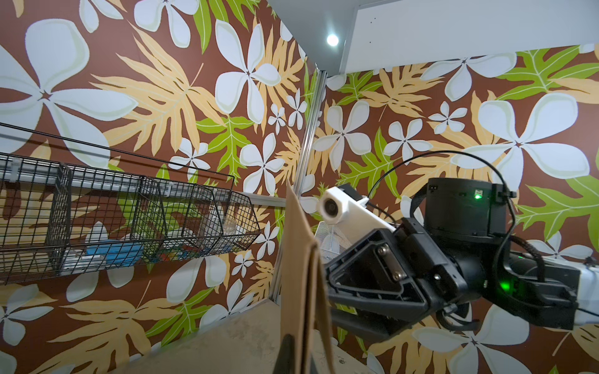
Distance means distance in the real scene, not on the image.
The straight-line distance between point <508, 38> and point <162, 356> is 117 cm.
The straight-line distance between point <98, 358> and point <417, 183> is 88 cm.
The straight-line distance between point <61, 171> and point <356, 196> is 42 cm.
